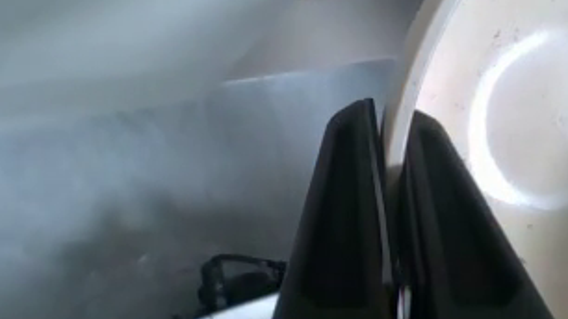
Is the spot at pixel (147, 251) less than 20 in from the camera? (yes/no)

No.

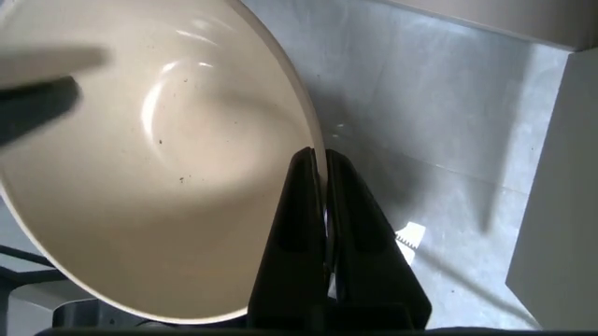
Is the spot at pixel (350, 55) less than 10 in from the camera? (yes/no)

No.

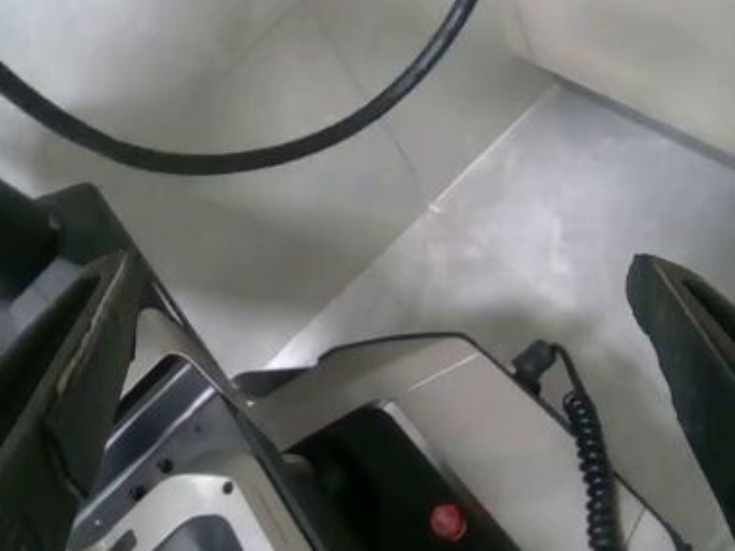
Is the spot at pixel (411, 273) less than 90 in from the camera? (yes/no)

Yes.

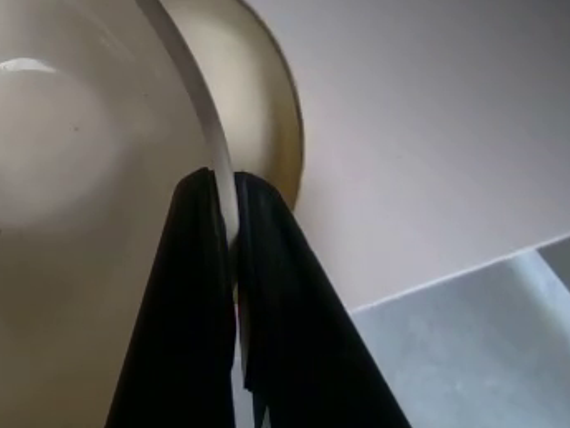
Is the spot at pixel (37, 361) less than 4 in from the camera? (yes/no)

No.

